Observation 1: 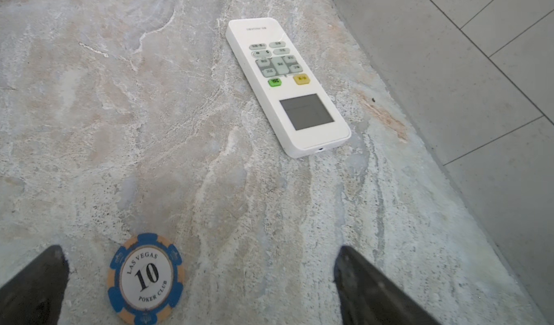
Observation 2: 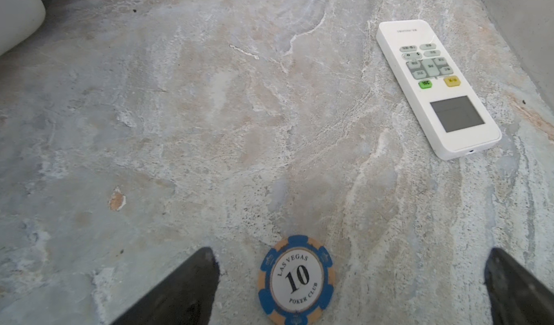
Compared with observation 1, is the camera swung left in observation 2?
Yes
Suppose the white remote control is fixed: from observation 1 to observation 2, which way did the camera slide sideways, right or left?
Left
